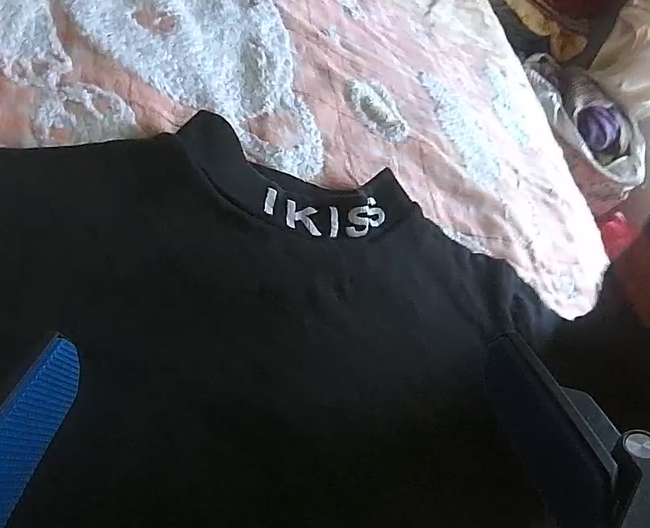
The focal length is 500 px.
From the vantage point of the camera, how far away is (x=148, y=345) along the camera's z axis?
0.585ft

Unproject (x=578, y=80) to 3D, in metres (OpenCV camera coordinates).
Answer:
(0.885, -0.594, 1.465)

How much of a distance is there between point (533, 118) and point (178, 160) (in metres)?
0.593

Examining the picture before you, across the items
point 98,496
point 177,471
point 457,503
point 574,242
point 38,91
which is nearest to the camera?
point 98,496

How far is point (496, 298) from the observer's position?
0.349 meters

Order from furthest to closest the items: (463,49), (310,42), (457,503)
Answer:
(463,49) > (310,42) > (457,503)

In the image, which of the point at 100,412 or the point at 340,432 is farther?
the point at 340,432

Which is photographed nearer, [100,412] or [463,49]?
[100,412]

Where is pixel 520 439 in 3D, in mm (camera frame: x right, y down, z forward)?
(41, 37, 95)

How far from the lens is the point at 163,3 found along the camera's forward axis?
0.282 metres

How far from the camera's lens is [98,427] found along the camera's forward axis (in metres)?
0.154

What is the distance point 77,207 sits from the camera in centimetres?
17.8

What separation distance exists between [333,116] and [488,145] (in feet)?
0.737

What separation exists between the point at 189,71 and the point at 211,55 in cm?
2.9

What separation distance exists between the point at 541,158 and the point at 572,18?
4.396 feet

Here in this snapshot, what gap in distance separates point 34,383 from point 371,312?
0.645 ft

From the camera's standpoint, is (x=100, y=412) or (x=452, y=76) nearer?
(x=100, y=412)

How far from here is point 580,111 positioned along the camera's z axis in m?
1.379

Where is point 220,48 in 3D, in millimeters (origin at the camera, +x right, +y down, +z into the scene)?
(-68, -142, 302)

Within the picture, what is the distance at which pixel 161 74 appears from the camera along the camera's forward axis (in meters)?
0.258

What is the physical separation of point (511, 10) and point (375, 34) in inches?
49.50

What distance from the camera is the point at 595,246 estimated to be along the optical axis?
0.578 metres

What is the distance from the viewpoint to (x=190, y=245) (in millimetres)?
207
